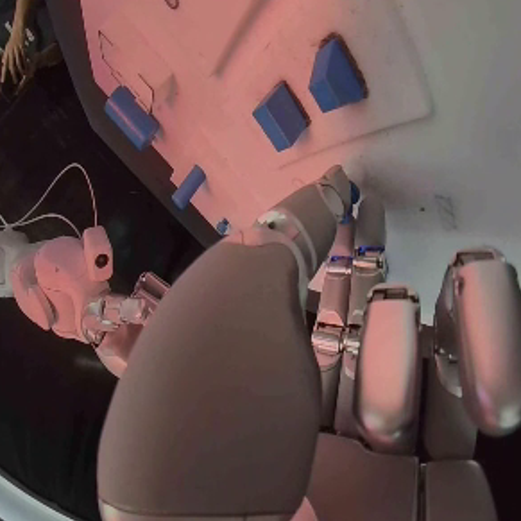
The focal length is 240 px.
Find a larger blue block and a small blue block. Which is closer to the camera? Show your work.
Larger blue block: pixel (337, 83), depth ≈ 7.9 cm
Small blue block: pixel (280, 113), depth ≈ 10.8 cm
Depths: 7.9 < 10.8
Closer to the camera: larger blue block
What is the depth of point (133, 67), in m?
0.14
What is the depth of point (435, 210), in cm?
11.9
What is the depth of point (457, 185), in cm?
10.0
